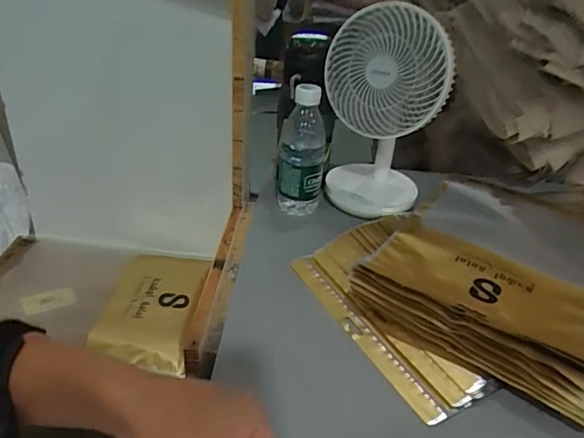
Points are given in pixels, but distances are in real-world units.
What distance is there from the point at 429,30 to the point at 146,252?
0.541 meters

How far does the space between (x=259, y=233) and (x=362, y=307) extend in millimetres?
193

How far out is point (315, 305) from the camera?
0.636 meters

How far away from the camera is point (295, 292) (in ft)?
2.116

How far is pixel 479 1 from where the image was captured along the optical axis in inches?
32.48

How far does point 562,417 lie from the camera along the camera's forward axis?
1.345 feet

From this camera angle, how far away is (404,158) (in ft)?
4.128

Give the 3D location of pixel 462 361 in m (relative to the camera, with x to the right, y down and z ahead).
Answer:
(0.161, 0.135, 0.456)

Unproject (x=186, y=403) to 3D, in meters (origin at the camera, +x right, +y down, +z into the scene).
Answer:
(-0.069, 0.120, 0.316)

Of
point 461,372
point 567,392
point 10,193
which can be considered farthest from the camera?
point 10,193

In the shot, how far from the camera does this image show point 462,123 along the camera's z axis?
3.094ft

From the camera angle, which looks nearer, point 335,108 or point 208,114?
point 335,108

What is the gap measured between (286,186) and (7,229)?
1215mm

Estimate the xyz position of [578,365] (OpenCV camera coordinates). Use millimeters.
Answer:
(249, 127, 420)

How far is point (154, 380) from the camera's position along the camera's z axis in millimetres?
317

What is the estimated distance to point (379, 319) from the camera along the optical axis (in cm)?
50.6

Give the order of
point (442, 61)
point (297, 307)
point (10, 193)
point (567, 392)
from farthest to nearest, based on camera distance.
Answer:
point (10, 193), point (297, 307), point (442, 61), point (567, 392)

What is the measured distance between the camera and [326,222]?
0.668m

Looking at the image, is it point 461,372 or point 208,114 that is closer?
point 461,372

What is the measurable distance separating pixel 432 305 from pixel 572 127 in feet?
1.254

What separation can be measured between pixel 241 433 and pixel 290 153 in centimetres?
39.9

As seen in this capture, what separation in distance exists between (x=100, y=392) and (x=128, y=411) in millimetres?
21

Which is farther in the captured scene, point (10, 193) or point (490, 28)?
point (10, 193)
